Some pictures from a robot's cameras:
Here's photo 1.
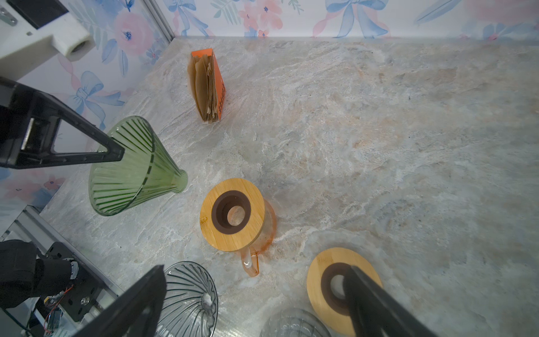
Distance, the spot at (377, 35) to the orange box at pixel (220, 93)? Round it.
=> Close to 44 cm.
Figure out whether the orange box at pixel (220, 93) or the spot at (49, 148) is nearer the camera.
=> The spot at (49, 148) is closer.
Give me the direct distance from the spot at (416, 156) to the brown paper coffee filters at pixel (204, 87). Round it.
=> I'd say 46 cm.
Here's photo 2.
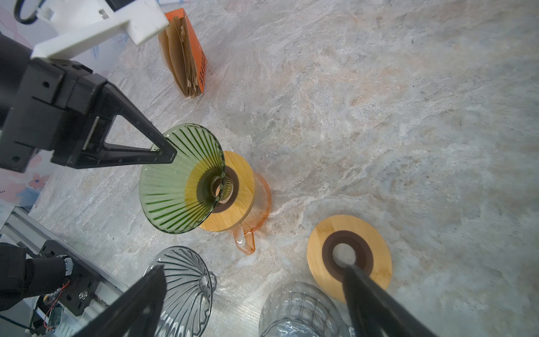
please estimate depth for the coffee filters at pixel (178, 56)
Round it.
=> Roughly 40 cm.
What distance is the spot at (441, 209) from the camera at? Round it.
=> The camera is 25 cm from the spot at (441, 209).
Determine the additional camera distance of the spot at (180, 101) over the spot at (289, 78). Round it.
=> Looks like 7 cm.
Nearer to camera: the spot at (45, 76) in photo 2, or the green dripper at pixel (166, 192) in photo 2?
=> Looks like the spot at (45, 76) in photo 2.
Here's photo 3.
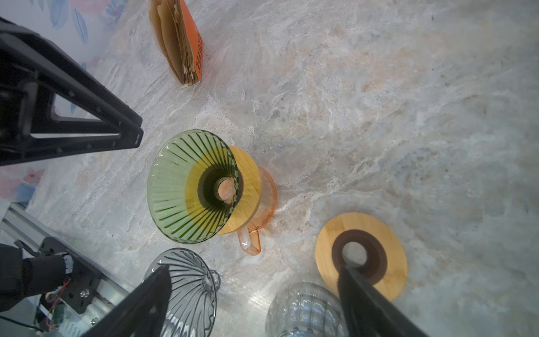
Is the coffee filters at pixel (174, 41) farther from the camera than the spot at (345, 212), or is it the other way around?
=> Looks like the coffee filters at pixel (174, 41).
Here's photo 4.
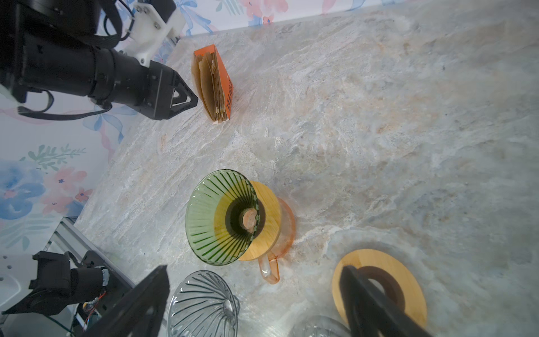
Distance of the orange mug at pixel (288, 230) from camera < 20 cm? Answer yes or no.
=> No.
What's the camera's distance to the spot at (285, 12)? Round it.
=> The camera is 55 cm from the spot at (285, 12).
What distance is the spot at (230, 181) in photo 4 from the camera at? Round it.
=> It's about 23 cm away.
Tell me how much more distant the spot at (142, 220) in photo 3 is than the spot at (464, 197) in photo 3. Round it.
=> About 14 cm further away.
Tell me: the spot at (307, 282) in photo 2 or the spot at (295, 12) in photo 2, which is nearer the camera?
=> The nearer one is the spot at (307, 282) in photo 2.
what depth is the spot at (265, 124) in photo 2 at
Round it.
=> Its depth is about 37 cm.
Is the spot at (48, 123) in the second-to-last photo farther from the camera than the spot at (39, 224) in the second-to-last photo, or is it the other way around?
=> The spot at (39, 224) in the second-to-last photo is deeper.
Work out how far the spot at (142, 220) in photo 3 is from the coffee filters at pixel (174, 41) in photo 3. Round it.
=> Close to 34 cm.
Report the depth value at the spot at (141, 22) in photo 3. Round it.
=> Somewhere near 56 cm.
